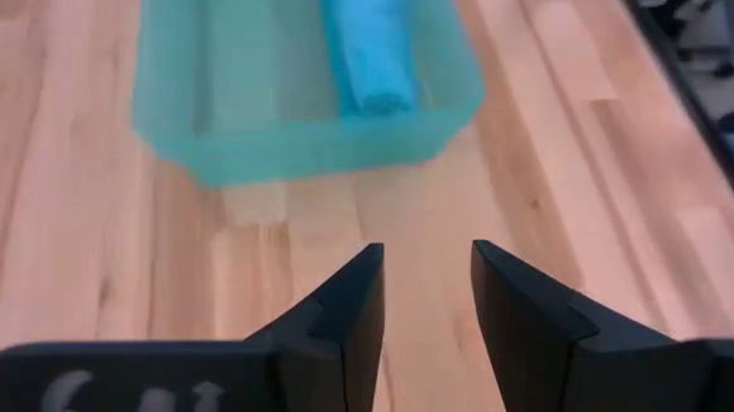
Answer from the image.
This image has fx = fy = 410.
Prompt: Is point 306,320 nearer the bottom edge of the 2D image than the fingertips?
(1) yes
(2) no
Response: (1)

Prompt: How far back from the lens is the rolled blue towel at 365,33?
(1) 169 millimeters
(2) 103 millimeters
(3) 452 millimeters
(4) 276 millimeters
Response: (4)

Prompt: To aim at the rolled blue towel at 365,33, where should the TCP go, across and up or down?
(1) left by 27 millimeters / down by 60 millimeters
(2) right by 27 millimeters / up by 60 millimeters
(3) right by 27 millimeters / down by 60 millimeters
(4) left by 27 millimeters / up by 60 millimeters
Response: (4)

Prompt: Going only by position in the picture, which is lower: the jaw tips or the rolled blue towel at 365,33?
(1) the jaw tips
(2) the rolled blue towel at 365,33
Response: (1)

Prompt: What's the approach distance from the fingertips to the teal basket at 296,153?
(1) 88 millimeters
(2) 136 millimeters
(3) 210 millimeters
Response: (2)

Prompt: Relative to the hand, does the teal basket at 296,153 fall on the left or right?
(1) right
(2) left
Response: (2)

